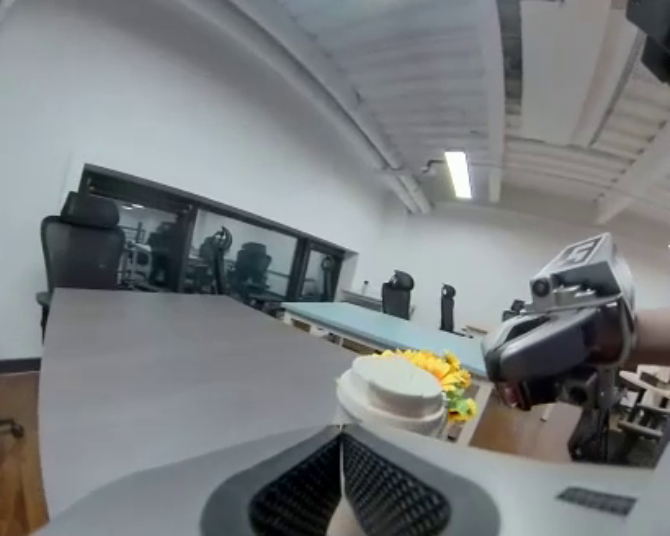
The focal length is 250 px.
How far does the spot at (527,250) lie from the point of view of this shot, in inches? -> ~126.5 in.
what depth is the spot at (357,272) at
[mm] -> ~3995 mm.
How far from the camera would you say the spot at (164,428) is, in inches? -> ~9.8 in.
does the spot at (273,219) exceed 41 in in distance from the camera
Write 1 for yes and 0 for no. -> 1
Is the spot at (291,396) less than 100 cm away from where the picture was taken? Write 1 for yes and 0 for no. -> 1
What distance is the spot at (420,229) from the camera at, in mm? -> ~4193 mm.
